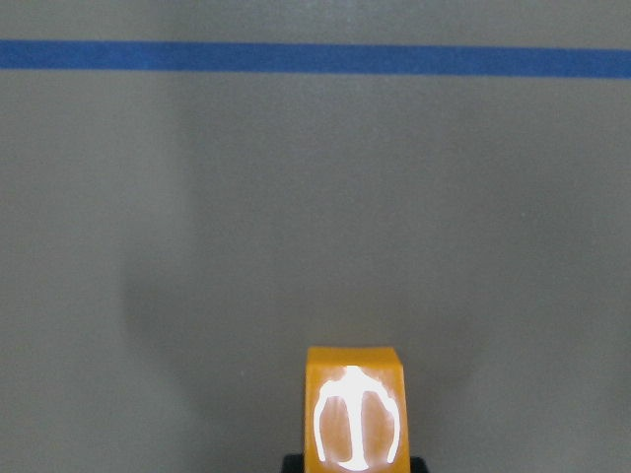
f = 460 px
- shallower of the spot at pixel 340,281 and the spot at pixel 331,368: The spot at pixel 331,368.
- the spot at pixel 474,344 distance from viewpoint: 7 inches.
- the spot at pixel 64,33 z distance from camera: 6 inches.
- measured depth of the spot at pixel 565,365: 7 inches.
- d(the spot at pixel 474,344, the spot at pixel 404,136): 3 inches.
